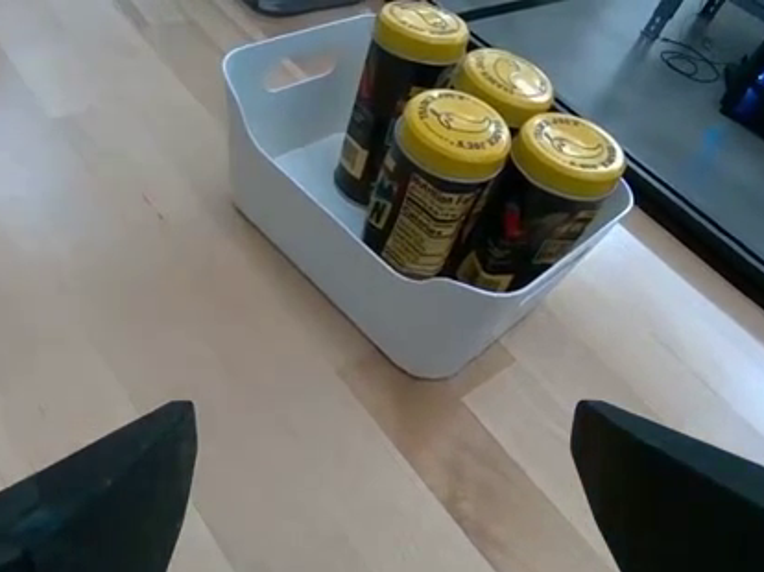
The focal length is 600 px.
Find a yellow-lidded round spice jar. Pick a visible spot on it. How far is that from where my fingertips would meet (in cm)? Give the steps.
Where the fingertips would meet: pixel (391, 433), depth ≈ 10.9 cm
Yellow-lidded round spice jar: pixel (451, 148), depth ≈ 24.6 cm
Forward = object depth - fingertip depth = 24.6 - 10.9 = 13.7 cm
Right of the fingertips ≈ 3.8 cm
Down from the fingertips ≈ -9.4 cm
Total distance = √(forward² + right² + down²) = √(13.7² + 3.8² + (-9.4)²) = 17.0 cm
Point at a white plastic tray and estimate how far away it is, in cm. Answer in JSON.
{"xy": [434, 320], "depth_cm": 27.0}
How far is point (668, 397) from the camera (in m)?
0.338
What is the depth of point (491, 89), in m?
0.279
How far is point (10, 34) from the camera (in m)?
0.412
